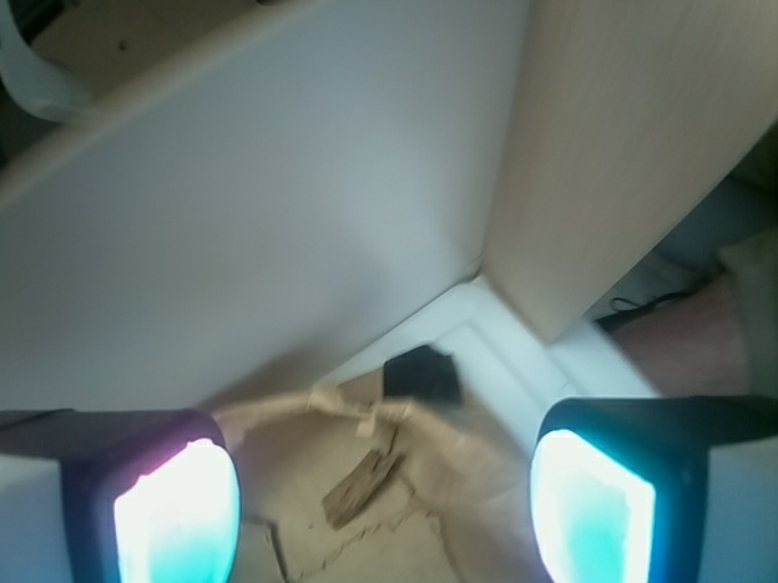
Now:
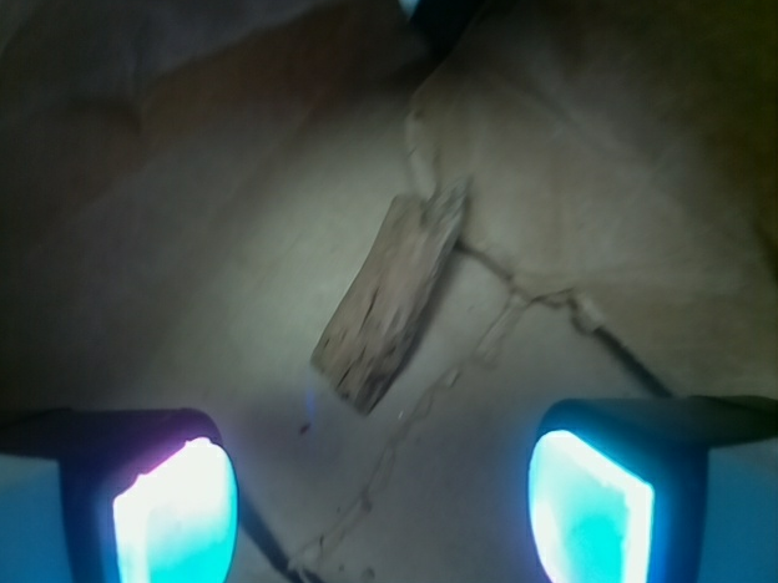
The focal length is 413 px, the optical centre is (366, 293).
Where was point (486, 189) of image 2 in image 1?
[414, 453]
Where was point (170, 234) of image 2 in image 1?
[282, 433]
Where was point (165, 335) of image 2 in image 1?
[268, 469]
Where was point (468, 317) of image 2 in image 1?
[388, 506]
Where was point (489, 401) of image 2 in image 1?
[384, 545]
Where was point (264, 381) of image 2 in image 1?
[300, 502]
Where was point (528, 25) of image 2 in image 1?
[450, 392]
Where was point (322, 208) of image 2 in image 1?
[344, 437]
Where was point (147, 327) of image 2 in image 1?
[263, 464]
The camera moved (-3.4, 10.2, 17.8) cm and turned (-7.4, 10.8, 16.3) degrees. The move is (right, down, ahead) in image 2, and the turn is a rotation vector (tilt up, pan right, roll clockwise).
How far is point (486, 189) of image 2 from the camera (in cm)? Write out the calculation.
Same point in image 1: (414, 453)
Lens distortion: small
Corrected for the turn = (414, 453) rotated by (7.4, -10.8, -16.3) degrees = (370, 385)
Parallax in y = 385 - 189 = 196 px
Pixels from centre = 385 - 293 = 92 px
Depth = (focal length * move down - pixels from centre * move ahead) / parallax = (413 * 10.2 - 92 * 17.8) / 196 = (4212.6 - 1637.6) / 196 = 2575 / 196 = 13.1 cm
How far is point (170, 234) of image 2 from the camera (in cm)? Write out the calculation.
Same point in image 1: (282, 433)
Lens distortion: small
Corrected for the turn = (282, 433) rotated by (7.4, -10.8, -16.3) degrees = (239, 410)
Parallax in y = 410 - 234 = 176 px
Pixels from centre = 410 - 293 = 117 px
Depth = (focal length * move down - pixels from centre * move ahead) / parallax = (413 * 10.2 - 117 * 17.8) / 176 = (4212.6 - 2082.6) / 176 = 2130 / 176 = 12.1 cm
